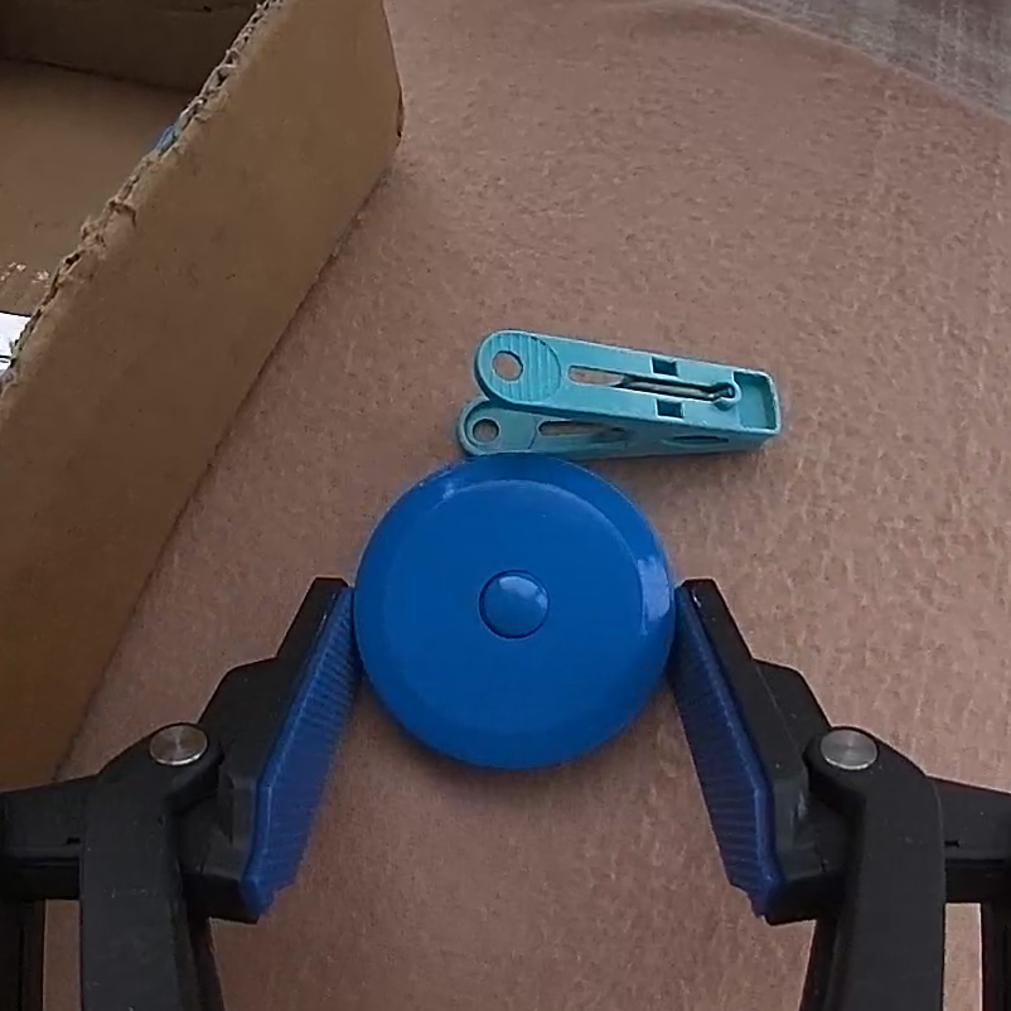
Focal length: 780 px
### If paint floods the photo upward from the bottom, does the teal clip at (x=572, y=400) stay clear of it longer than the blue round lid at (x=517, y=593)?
Yes.

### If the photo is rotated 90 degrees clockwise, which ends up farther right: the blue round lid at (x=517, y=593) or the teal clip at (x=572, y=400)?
The teal clip.

